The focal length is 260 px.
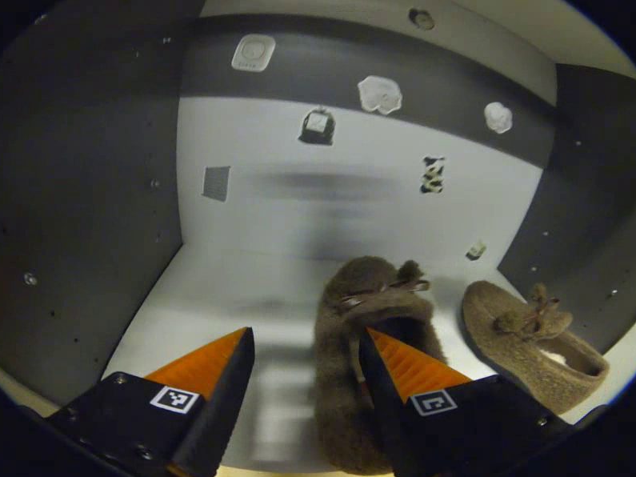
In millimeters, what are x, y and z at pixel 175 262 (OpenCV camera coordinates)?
(-162, 32, 258)

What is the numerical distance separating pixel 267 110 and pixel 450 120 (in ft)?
0.647

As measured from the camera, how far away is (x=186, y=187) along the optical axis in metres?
0.258

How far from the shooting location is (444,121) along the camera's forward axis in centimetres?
22.7

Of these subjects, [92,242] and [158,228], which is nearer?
[92,242]

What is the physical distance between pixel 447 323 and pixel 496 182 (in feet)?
0.700

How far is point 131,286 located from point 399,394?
22.0 cm

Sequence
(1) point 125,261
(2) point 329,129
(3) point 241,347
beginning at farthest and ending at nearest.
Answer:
(2) point 329,129
(1) point 125,261
(3) point 241,347

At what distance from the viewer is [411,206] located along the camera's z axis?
29.1cm

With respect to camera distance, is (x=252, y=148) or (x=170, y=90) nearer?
(x=170, y=90)

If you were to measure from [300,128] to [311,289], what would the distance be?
0.189m

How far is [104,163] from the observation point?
0.120 meters

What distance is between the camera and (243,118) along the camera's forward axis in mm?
219

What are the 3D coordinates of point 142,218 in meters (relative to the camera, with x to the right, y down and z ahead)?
(-0.155, -0.019, 0.188)

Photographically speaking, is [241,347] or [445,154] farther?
[445,154]

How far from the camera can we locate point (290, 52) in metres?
0.180

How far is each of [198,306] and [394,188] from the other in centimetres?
24.9

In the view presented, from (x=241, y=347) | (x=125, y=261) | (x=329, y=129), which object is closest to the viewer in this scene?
(x=241, y=347)

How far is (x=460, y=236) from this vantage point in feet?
1.058

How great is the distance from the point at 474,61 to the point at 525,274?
1.136ft

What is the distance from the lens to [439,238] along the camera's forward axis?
1.059ft

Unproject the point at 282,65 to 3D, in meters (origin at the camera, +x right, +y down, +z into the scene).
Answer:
(-0.033, -0.186, 0.188)

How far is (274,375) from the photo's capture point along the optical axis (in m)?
0.171
